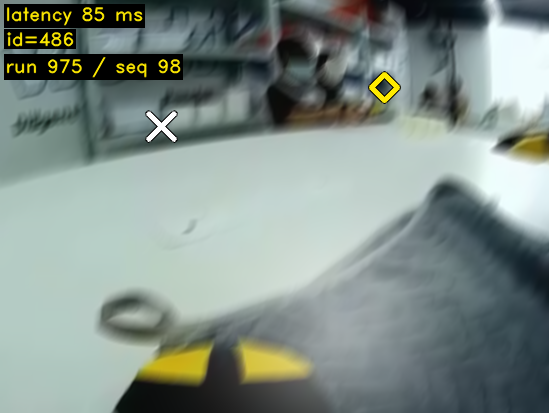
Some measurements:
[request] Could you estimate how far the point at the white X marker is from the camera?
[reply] Roughly 7.3 ft.
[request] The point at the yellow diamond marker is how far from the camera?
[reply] Somewhere near 14.5 ft.
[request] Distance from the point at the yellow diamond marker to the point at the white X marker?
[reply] Looks like 12.2 ft.
